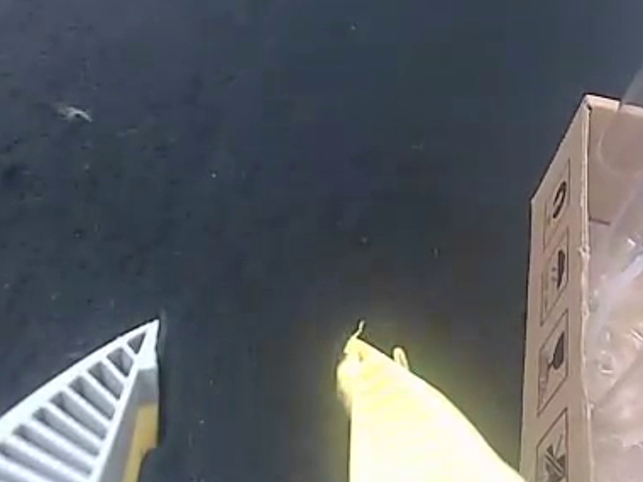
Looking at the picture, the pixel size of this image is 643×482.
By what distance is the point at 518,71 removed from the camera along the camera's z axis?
0.368 metres

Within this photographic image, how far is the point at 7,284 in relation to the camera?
248mm

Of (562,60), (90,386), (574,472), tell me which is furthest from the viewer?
(562,60)

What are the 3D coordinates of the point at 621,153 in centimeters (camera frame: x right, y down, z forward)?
(9.6, -2.9, 26.0)

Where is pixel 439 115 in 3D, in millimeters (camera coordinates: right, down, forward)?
(51, -54, 339)

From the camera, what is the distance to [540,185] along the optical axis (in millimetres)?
312

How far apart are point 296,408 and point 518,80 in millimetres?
202

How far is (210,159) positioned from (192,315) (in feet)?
0.238

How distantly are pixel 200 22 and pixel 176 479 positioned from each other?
21.6 centimetres

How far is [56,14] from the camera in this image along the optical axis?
0.340 m

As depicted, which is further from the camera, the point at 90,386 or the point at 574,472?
the point at 574,472

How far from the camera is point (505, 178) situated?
0.320m

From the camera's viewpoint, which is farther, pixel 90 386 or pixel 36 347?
pixel 36 347

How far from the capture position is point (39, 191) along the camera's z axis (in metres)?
0.274

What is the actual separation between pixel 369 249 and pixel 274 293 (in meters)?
0.041

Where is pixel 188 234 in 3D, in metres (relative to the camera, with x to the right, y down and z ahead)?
(-0.048, -0.002, 0.274)

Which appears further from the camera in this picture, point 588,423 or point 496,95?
point 496,95

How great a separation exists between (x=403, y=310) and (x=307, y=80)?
12.2cm

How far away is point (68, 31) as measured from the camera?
33.3 centimetres

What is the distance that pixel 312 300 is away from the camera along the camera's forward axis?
266mm

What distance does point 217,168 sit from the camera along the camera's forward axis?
0.297m

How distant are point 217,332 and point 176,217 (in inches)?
1.99

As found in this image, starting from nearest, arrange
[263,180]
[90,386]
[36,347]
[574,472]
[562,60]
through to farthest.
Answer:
[90,386]
[574,472]
[36,347]
[263,180]
[562,60]
